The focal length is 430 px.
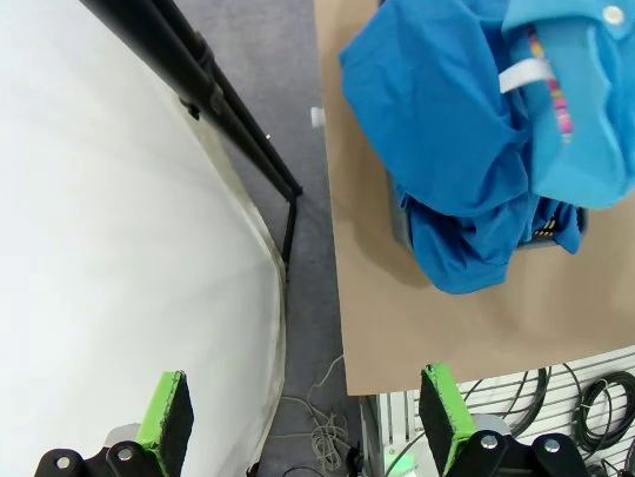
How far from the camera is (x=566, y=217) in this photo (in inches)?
16.47

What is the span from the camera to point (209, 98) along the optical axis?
0.307m

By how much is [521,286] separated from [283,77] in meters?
1.152

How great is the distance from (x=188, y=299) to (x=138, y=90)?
0.632 m

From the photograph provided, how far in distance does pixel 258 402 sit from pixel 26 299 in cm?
100.0

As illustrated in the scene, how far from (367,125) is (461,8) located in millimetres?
131

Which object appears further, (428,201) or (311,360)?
(311,360)

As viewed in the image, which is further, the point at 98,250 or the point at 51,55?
the point at 51,55

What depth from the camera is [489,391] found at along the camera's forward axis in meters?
0.687

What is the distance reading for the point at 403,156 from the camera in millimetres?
348

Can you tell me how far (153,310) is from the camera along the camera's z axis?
539mm

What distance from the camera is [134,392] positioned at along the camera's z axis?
0.429 m

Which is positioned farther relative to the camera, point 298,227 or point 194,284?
point 298,227

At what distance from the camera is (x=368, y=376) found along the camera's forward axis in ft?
1.800

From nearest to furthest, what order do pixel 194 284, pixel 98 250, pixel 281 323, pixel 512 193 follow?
1. pixel 512 193
2. pixel 98 250
3. pixel 194 284
4. pixel 281 323

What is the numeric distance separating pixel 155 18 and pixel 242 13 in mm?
1438

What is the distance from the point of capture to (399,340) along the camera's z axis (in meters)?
0.548

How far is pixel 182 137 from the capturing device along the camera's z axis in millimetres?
1180

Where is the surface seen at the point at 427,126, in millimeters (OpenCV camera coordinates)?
(85, -87, 318)

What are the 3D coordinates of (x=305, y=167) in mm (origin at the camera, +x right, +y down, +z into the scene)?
(-42, -238, 1430)

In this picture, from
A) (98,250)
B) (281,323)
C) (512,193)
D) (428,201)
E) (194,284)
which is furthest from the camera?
(281,323)

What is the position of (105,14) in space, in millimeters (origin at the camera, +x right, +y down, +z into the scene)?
(-96, -102, 159)

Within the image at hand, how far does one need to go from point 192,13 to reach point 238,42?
0.239 meters
